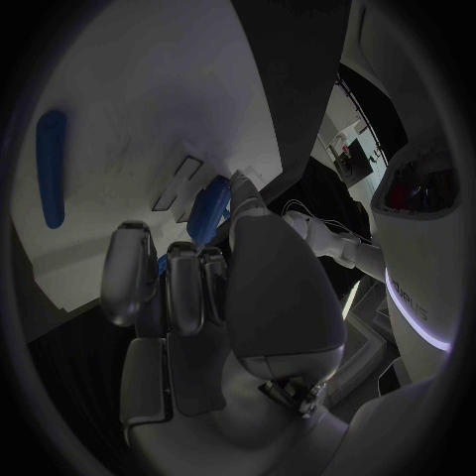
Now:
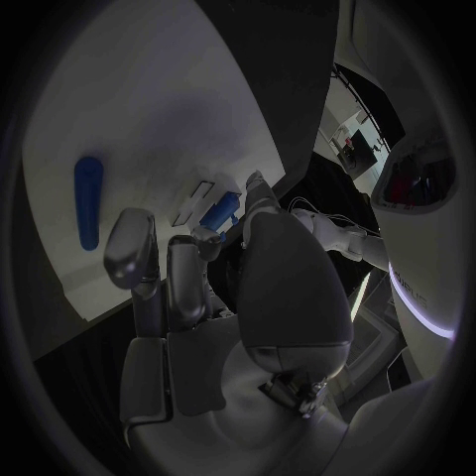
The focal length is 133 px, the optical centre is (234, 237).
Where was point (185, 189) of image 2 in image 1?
[168, 166]
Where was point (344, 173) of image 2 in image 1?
[339, 180]
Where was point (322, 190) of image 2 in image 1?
[317, 195]
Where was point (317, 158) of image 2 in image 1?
[314, 162]
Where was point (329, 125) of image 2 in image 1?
[328, 131]
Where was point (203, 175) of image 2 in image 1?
[190, 149]
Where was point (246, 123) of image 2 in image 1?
[245, 96]
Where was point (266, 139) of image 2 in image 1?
[266, 123]
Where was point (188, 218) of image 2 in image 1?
[172, 203]
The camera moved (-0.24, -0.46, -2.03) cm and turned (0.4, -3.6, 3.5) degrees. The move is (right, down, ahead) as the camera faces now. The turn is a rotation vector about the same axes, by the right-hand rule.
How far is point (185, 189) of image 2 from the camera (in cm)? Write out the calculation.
Same point in image 1: (168, 166)
Lens distortion: too large to triangulate
Depth: about 10.7 cm
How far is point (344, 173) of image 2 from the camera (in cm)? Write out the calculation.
Same point in image 1: (339, 180)
Lens distortion: too large to triangulate
Depth: about 104.5 cm
